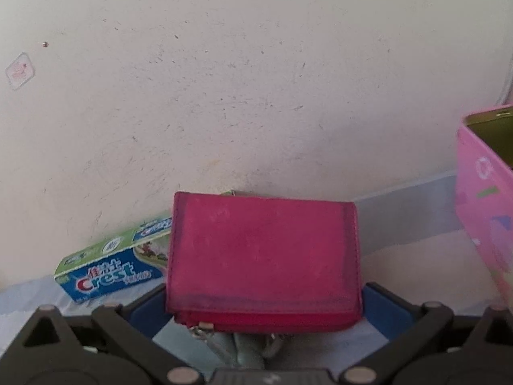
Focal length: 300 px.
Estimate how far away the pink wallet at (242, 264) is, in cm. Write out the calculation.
Actual span: about 8.1 cm
Endpoints: (167, 261), (360, 269)
Span in the image = sqrt((360 - 167)^2 + (269 - 261)^2) = 193 px
Distance from the camera = focal length * actual span / span in the image = 300 * 8.1 / 193 = 12.6 cm
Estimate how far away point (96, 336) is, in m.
0.07
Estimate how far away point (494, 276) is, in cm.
13.5
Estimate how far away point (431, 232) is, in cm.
18.0
